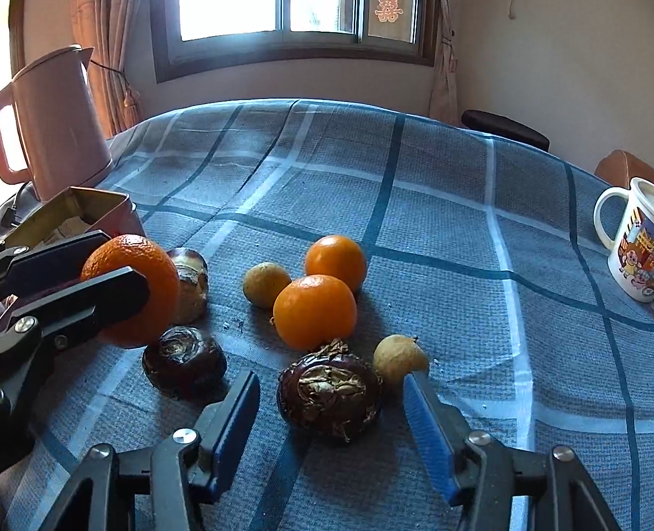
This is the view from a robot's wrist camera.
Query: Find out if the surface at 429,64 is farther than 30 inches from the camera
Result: Yes
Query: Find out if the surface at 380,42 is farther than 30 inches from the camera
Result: Yes
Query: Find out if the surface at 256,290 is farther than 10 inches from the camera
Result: No
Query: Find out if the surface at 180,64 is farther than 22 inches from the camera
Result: Yes
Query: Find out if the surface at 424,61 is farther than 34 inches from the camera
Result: Yes
